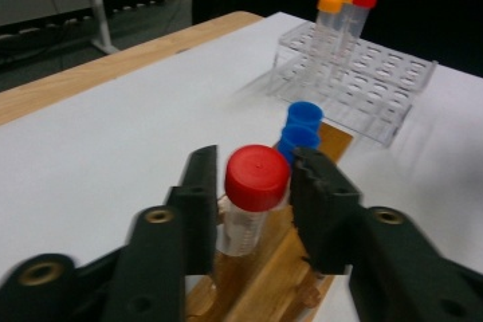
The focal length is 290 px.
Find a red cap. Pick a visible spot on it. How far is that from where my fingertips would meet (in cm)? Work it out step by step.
Where the fingertips would meet: pixel (252, 180), depth ≈ 11.4 cm
Red cap: pixel (256, 168), depth ≈ 8.5 cm
Forward = object depth - fingertip depth = 8.5 - 11.4 = -2.9 cm
Right of the fingertips ≈ -0.1 cm
Down from the fingertips ≈ -0.5 cm
Distance = sqrt(forward^2 + right^2 + down^2) = sqrt((-2.9)^2 + (-0.1)^2 + (-0.5)^2) = 2.9 cm
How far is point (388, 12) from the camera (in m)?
0.825
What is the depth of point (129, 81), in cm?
36.7
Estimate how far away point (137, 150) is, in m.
0.281
